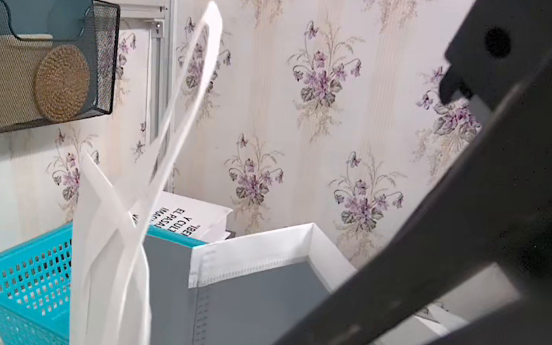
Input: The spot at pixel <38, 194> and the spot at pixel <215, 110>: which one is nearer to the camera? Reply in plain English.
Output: In the comparison between the spot at pixel <38, 194> and the spot at pixel <215, 110>, the closer to the camera is the spot at pixel <38, 194>.
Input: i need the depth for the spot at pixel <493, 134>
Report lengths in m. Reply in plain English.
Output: The scene depth at the spot at pixel <493, 134> is 0.079 metres.
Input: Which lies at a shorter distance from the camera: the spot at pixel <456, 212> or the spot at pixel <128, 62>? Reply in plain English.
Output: Between the spot at pixel <456, 212> and the spot at pixel <128, 62>, the one more in the foreground is the spot at pixel <456, 212>.
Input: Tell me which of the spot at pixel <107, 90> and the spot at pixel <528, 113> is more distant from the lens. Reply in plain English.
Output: Of the spot at pixel <107, 90> and the spot at pixel <528, 113>, the more remote from the camera is the spot at pixel <107, 90>.
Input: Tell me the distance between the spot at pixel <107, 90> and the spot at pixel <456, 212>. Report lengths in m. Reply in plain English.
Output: The real-world distance between the spot at pixel <107, 90> and the spot at pixel <456, 212> is approximately 0.708 metres.
